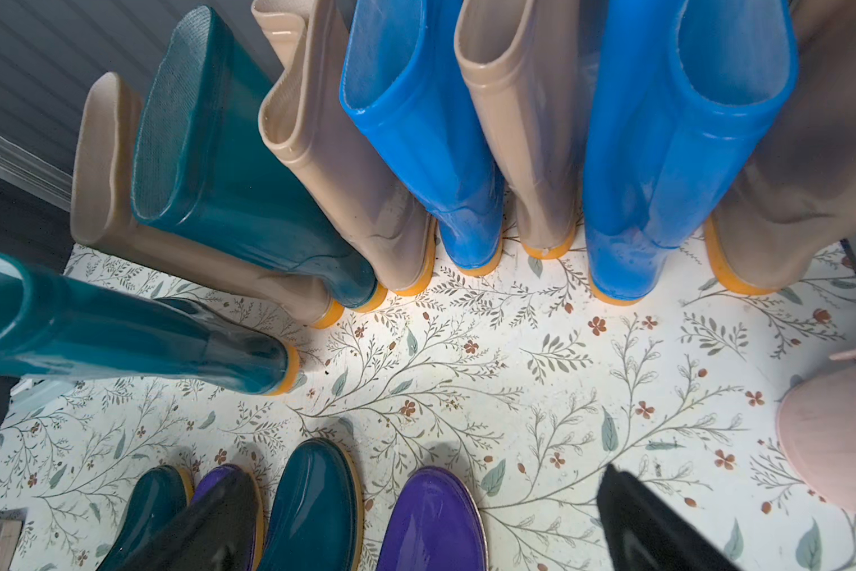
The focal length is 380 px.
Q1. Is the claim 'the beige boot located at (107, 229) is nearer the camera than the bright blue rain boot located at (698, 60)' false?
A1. Yes.

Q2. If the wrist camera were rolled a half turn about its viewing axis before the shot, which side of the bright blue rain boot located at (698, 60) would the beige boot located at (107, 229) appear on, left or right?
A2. Right.

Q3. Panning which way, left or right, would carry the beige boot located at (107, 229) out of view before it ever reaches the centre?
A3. Right.

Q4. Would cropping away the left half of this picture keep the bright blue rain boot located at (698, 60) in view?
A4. Yes.

